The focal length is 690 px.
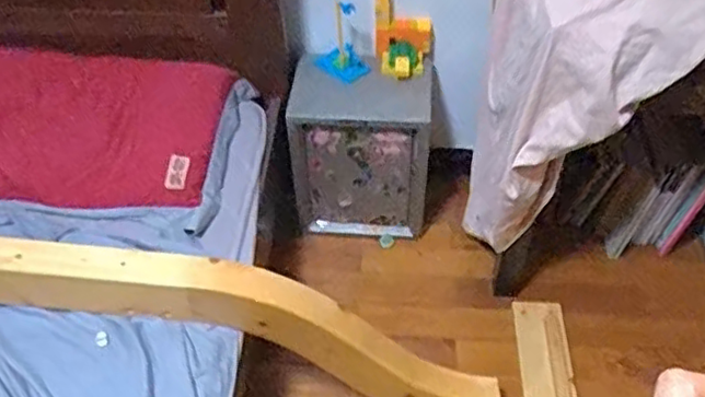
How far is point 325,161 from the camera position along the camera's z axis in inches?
61.09

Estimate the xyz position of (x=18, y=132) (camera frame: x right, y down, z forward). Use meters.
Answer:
(-0.692, -0.136, 1.456)

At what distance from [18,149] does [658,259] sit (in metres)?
1.45

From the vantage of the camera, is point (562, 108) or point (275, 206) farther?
point (275, 206)

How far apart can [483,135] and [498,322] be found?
0.42 m

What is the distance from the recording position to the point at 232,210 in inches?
52.76

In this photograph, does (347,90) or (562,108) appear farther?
(347,90)

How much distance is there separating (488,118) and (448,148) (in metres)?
0.25

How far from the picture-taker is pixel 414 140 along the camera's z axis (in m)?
1.49

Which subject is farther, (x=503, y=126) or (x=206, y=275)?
(x=503, y=126)

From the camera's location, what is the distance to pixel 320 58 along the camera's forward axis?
155.3cm

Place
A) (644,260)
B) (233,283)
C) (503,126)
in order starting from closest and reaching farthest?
(233,283) < (503,126) < (644,260)

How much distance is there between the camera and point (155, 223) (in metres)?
1.27

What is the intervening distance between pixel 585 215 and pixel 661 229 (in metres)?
0.18

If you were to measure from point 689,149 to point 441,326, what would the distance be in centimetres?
67.4

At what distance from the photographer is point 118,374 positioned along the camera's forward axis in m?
1.14

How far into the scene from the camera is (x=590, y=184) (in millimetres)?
1586

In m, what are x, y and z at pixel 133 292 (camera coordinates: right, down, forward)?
(-0.360, 0.155, 1.137)

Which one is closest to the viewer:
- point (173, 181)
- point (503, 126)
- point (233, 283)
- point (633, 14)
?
point (633, 14)

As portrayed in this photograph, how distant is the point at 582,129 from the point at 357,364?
567mm

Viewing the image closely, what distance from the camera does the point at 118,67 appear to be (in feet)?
4.93

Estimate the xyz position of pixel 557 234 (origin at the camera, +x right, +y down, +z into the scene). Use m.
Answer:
(0.495, 0.087, 1.635)

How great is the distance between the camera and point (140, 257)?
1.13 meters
